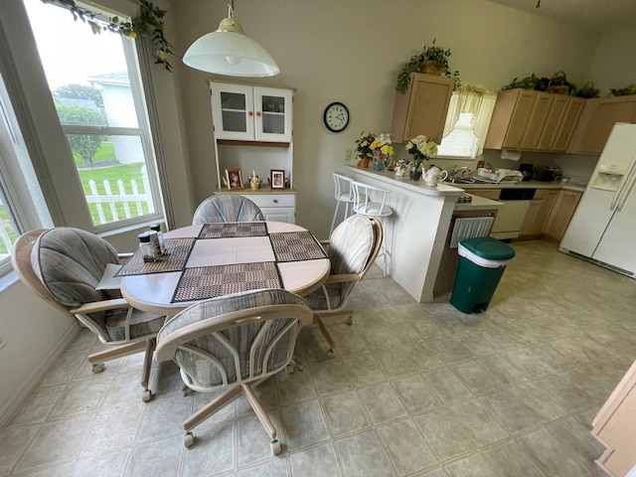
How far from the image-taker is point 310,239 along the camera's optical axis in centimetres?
169

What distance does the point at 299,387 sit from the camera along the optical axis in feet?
4.94

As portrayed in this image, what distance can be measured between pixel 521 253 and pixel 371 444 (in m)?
3.68

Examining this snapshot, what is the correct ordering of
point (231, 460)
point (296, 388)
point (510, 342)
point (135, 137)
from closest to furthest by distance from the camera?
point (231, 460) < point (296, 388) < point (510, 342) < point (135, 137)

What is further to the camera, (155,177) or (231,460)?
(155,177)

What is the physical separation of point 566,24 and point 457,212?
4.08 m

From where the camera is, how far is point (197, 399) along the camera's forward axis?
4.60 feet

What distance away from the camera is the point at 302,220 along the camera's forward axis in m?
3.62

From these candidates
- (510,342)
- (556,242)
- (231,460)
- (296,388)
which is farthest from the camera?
(556,242)

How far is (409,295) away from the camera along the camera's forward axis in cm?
247

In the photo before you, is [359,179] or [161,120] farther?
[359,179]

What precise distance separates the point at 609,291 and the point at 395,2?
4.10 metres

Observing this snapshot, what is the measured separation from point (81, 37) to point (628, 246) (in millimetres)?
5920

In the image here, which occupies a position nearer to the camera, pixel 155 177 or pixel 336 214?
pixel 155 177

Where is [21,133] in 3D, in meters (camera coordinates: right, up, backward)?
(-1.77, 0.63, -1.47)

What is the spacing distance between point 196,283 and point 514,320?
102 inches

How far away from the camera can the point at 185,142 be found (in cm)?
274

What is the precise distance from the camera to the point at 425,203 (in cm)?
222

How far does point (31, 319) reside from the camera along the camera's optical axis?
1470 millimetres

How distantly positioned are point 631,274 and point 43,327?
5752mm

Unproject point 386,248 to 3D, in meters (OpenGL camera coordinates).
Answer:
(0.78, -0.12, -2.81)

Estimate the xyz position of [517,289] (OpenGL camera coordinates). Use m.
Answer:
(2.17, -0.56, -2.67)

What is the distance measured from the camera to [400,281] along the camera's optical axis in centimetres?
263
